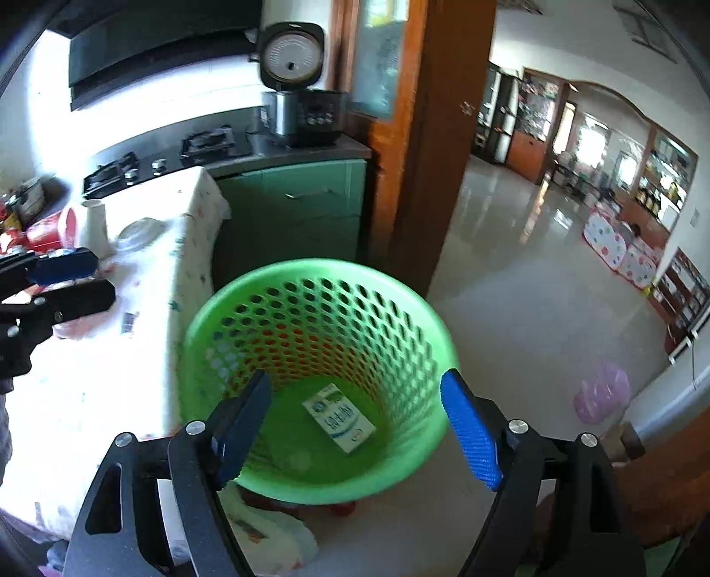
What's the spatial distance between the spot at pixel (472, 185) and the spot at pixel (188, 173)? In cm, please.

roughly 309.7 centimetres

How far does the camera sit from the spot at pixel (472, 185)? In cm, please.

roughly 281.5 centimetres

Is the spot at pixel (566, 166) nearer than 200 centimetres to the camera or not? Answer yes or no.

no

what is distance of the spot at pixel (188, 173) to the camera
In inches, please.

roughly 21.2 inches

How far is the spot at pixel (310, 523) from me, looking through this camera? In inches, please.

roughly 25.6 inches

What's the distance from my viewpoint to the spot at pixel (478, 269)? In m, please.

roughly 1.639 metres

